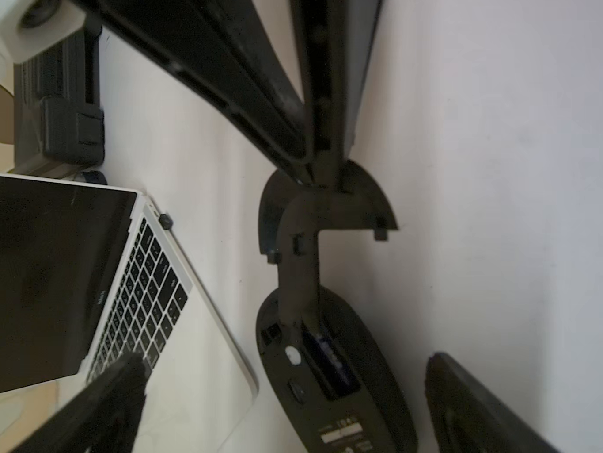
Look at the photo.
Query: If you compare how far the silver laptop located at (185, 372) and the black mouse located at (327, 372) are from the gripper's fingertips, which one is farther?
Result: silver laptop
Query: Of the flat D-shaped cover located at (327, 211) and the wireless mouse receiver located at (165, 220), which would the gripper's fingertips have to travel a shorter distance to reach?
Result: flat D-shaped cover
Query: If the black mouse located at (327, 372) stays put, does the black plastic case located at (57, 120) need a nudge closer to the camera or farther from the camera to meet it?
Result: closer
Query: Which direction, right or left, gets the black plastic case located at (57, 120) over to the wireless mouse receiver located at (165, 220)?
Result: right
Query: Which vertical direction in the frame gets the flat D-shaped cover located at (327, 211) over to the black plastic case located at (57, 120)?
Result: up
